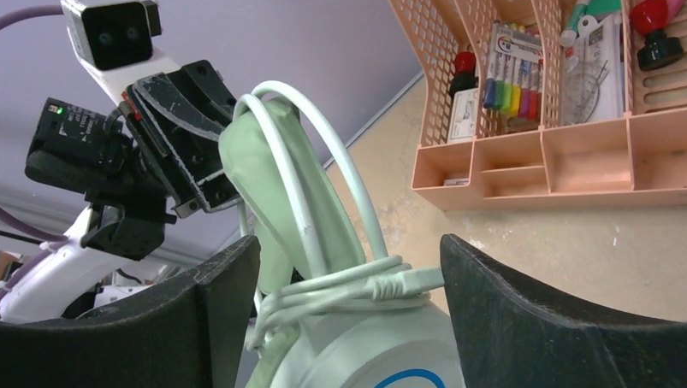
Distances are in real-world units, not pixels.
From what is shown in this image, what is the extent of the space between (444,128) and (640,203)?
269mm

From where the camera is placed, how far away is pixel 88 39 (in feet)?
0.786

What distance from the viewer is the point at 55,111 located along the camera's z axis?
305mm

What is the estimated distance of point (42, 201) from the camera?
710 mm

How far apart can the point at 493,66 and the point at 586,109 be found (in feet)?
0.426

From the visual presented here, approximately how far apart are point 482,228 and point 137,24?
45.2 centimetres

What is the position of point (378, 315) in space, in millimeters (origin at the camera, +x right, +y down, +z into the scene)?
(13, 46, 137)

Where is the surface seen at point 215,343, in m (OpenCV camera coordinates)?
(-0.034, 0.040, 0.099)

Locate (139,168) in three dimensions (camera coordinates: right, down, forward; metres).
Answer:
(-0.184, -0.023, 0.339)

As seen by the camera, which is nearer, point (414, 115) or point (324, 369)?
point (324, 369)

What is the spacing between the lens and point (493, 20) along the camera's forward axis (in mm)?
543

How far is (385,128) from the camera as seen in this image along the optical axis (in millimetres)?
715

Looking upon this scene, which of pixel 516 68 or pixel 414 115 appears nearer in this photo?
pixel 516 68

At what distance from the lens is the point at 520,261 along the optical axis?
1.520 feet

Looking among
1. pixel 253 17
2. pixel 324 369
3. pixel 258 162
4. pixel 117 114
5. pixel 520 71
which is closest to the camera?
pixel 324 369

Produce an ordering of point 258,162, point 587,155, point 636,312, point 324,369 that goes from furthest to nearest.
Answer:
1. point 587,155
2. point 636,312
3. point 258,162
4. point 324,369

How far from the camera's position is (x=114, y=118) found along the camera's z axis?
0.317 m

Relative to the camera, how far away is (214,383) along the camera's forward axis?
9.9 cm

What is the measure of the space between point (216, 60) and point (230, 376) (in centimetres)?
60.8

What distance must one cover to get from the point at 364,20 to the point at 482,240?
42.2 centimetres

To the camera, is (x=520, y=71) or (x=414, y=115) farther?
(x=414, y=115)

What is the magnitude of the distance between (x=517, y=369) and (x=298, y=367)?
0.082 metres

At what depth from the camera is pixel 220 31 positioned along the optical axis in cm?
59.3
